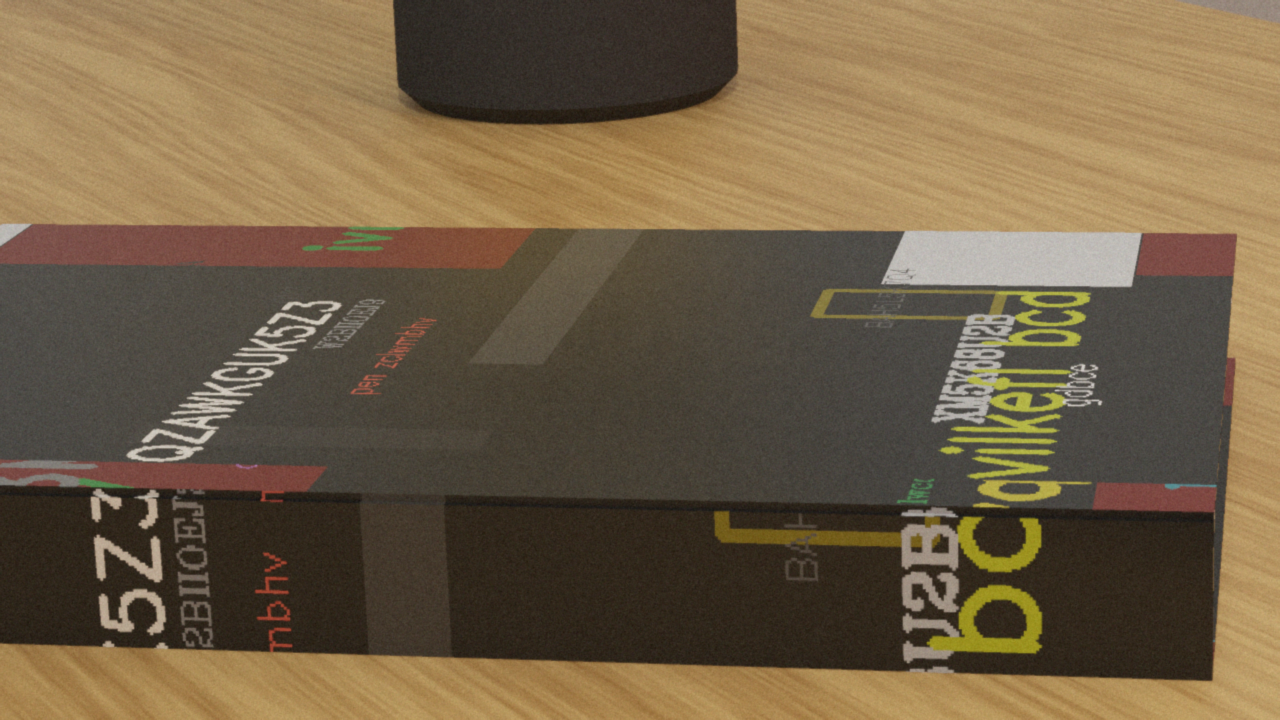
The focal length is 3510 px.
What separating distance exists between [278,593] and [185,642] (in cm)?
1.4

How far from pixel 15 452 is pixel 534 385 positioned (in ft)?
0.229

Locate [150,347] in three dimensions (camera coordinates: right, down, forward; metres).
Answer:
(-0.069, -0.002, 0.498)

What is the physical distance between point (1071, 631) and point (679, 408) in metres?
0.068

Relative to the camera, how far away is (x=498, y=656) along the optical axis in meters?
0.431

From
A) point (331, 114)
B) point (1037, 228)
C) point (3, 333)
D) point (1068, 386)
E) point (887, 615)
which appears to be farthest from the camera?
point (331, 114)

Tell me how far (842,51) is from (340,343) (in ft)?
1.066

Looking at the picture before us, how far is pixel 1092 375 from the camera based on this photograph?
46.7 cm

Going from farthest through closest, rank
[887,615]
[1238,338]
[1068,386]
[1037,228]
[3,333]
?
[1037,228], [1238,338], [3,333], [1068,386], [887,615]

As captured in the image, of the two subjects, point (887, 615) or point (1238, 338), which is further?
point (1238, 338)

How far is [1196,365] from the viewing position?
1.543ft

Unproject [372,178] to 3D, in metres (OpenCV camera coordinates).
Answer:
(-0.053, -0.036, 0.693)

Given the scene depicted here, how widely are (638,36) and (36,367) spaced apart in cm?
26.3

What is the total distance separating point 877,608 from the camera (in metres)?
0.421

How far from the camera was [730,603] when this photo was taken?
0.424 meters

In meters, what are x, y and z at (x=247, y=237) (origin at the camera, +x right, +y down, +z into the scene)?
(-0.063, -0.020, 0.560)

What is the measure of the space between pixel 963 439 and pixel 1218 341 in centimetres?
5.6

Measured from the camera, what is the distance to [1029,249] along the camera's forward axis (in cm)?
53.4

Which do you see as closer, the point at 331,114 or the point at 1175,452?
the point at 1175,452

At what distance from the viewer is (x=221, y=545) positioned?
17.09 inches

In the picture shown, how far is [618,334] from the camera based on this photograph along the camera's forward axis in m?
0.496

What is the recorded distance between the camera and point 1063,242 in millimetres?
538

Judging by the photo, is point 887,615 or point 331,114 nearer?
point 887,615
